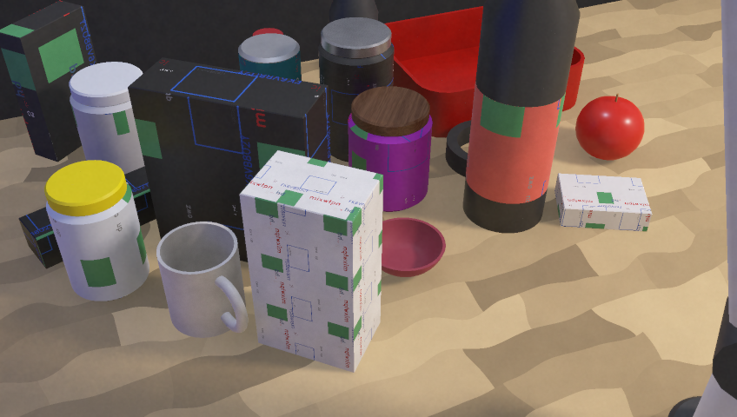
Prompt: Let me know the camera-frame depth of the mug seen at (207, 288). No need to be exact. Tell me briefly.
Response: Around 652 millimeters.

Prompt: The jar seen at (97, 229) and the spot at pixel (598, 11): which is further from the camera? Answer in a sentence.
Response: I think the spot at pixel (598, 11).

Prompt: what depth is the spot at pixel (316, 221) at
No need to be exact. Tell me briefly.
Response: Roughly 564 millimeters.

